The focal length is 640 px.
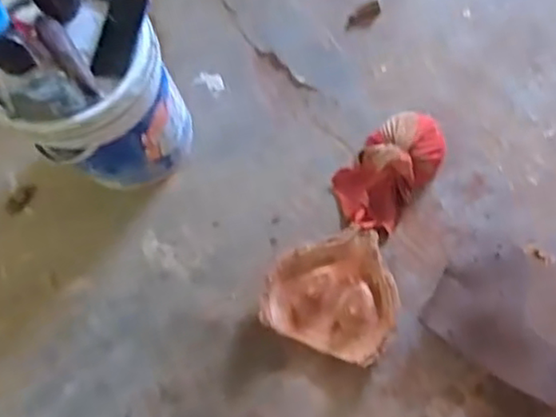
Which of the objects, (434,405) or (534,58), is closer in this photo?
(434,405)

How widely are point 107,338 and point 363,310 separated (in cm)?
53.5

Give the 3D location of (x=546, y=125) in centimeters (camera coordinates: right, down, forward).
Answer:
(60.7, -18.7, 135.6)

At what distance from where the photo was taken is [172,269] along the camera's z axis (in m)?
1.41

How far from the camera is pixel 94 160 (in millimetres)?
1330

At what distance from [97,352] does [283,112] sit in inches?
25.11

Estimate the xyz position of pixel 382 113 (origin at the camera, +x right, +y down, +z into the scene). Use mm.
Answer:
(239, -217, 1427)

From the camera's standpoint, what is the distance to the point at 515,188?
1.34m

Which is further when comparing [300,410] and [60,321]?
[60,321]

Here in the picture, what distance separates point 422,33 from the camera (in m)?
1.45

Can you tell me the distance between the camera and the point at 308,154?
142.9cm

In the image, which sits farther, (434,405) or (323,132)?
(323,132)

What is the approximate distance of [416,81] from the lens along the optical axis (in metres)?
1.43

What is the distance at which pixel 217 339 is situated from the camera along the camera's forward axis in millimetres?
1365

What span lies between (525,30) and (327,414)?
3.170ft

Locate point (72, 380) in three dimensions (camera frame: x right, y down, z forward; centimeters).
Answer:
(-40.0, 34.6, 139.6)

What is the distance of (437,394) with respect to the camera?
123.4cm

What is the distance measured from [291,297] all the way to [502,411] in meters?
0.48

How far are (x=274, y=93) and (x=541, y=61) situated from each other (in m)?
0.62

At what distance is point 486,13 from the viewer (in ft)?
4.74

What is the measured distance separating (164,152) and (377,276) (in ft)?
1.63
